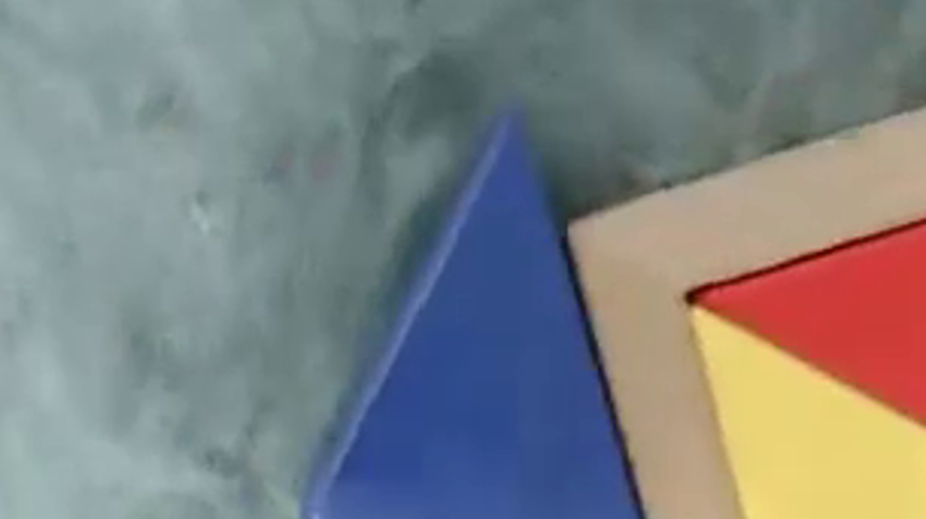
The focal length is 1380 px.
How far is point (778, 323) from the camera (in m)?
0.139
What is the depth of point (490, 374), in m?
0.139
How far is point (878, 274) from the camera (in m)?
0.138
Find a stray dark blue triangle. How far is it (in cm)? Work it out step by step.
Pixel: (487, 408)
Edge pixels: (311, 480), (610, 398)
Apparent size = √((610 − 311)² + (480 − 398)²) = 310 px
Real size ≈ 3.2 cm
Depth = focal length × real size ÷ apparent size = 1380 × 3.2 ÷ 310 = 14.2 cm
